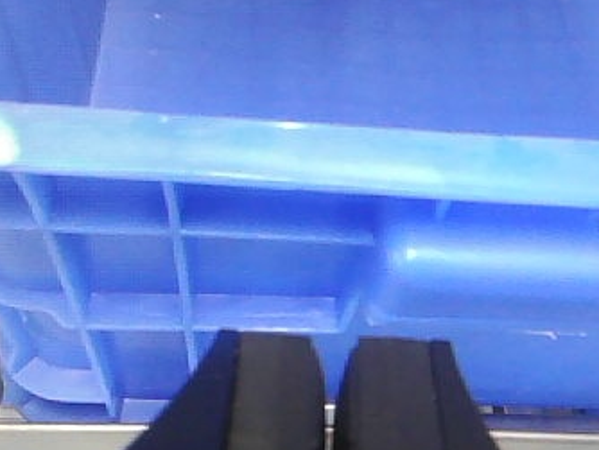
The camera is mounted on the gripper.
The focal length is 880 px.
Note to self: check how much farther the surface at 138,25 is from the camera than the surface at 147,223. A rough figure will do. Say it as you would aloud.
two hundred seven millimetres

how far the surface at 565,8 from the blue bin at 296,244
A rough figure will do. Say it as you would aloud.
two hundred seventy-four millimetres

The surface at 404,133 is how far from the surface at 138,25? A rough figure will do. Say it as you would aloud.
two hundred fifty-four millimetres

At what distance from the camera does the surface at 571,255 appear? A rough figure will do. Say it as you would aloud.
one hundred eighty-three millimetres

